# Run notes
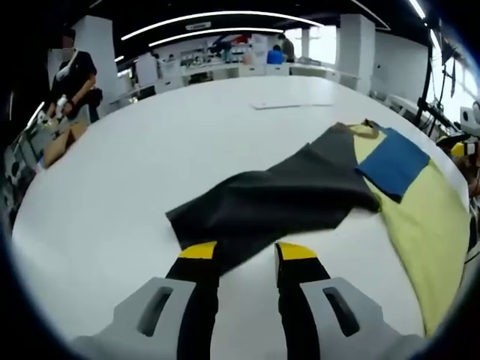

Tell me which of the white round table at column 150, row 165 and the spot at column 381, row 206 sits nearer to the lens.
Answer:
The spot at column 381, row 206
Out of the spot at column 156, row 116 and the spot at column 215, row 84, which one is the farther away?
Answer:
The spot at column 215, row 84
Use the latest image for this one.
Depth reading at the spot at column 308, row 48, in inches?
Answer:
148.6 inches
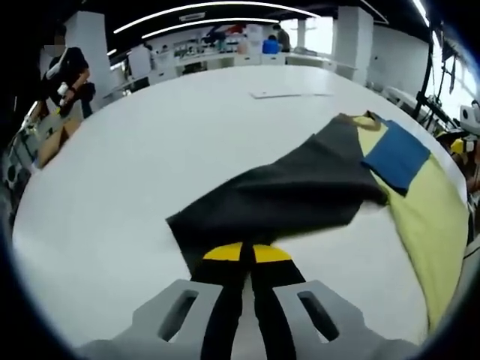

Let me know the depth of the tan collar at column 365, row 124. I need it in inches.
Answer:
10.4 inches
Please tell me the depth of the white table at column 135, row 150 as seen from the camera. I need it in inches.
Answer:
9.5 inches
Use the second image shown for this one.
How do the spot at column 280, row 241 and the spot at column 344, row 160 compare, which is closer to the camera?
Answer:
The spot at column 280, row 241
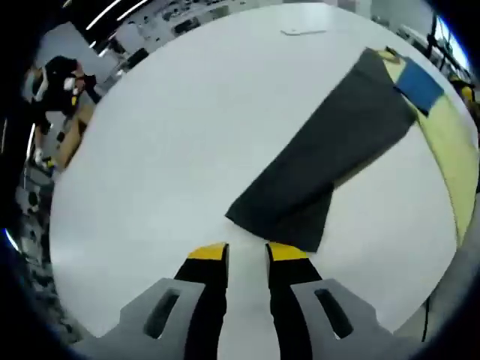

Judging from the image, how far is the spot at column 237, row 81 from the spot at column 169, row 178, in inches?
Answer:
8.1 inches
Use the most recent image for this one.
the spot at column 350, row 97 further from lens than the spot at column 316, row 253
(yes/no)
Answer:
Yes
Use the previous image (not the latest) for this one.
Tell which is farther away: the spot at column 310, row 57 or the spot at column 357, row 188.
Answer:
The spot at column 310, row 57
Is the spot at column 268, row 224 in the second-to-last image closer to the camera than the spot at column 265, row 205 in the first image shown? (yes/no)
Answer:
Yes
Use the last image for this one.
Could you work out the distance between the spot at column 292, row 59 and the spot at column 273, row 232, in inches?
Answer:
11.8 inches
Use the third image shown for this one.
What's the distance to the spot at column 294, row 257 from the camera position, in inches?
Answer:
3.5 inches
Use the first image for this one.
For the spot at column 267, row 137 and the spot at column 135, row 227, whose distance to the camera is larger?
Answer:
The spot at column 267, row 137
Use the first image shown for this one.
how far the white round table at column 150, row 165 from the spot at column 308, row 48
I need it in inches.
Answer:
236.5 inches
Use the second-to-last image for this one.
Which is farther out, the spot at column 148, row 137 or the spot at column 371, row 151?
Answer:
The spot at column 148, row 137
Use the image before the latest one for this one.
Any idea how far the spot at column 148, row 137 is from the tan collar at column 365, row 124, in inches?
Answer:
18.1 inches
